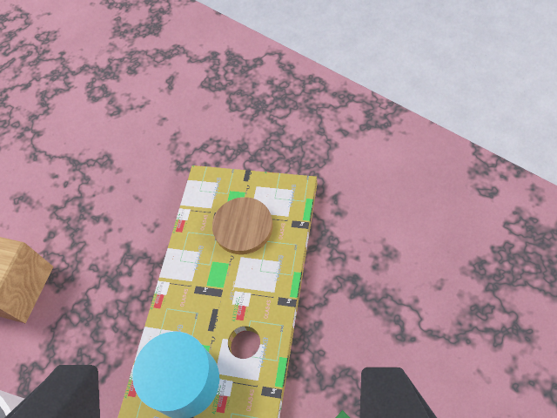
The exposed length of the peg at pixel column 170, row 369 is 3.3 cm.
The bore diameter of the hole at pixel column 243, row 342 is 2.2 cm.
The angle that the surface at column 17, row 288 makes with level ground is 90°.
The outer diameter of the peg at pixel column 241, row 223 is 4.5 cm.
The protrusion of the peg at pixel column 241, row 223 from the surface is 0.7 cm.
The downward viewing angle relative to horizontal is 60°.
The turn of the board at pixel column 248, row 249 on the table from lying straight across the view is 80°.
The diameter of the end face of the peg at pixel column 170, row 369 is 4.8 cm.
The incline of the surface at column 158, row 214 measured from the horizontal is 0°.
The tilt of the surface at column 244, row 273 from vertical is 90°.
